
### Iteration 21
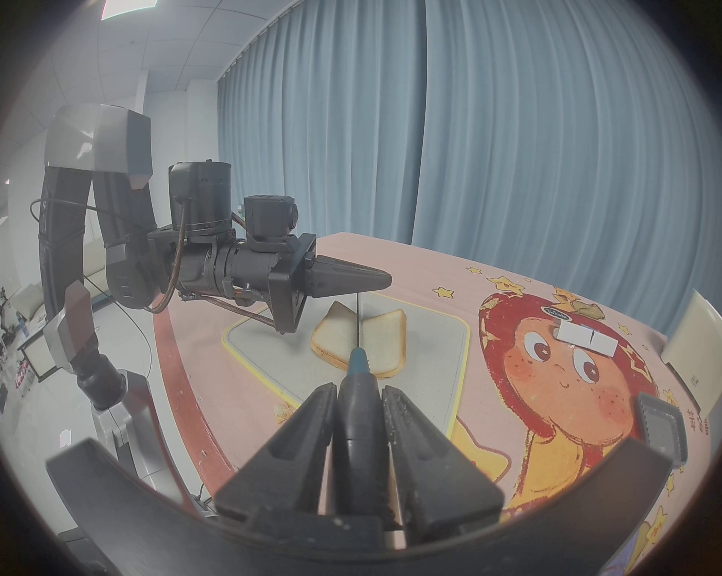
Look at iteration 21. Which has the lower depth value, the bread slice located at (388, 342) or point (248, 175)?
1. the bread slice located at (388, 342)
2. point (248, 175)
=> 1
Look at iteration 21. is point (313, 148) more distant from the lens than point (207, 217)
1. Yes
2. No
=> 1

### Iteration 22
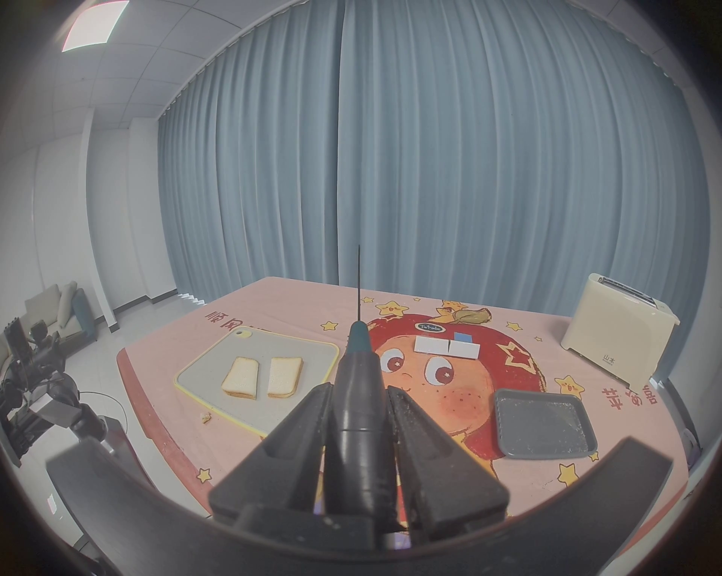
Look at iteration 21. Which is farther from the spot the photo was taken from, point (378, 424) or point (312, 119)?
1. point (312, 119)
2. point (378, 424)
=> 1
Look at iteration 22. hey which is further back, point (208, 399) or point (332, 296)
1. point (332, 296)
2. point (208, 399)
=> 1
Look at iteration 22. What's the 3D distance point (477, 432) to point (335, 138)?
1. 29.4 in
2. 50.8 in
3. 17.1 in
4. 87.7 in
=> 2
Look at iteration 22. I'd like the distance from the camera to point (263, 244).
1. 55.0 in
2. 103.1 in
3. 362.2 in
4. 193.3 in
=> 1
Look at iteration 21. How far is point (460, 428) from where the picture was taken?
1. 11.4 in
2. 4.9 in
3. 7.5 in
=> 2
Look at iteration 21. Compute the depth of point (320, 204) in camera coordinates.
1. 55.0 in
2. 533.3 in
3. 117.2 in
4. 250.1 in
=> 1
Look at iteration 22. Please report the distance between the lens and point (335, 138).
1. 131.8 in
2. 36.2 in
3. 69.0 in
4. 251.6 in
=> 2
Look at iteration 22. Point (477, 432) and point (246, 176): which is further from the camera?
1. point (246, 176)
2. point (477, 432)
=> 1
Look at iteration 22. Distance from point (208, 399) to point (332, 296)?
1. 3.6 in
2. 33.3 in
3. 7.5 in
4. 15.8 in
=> 4
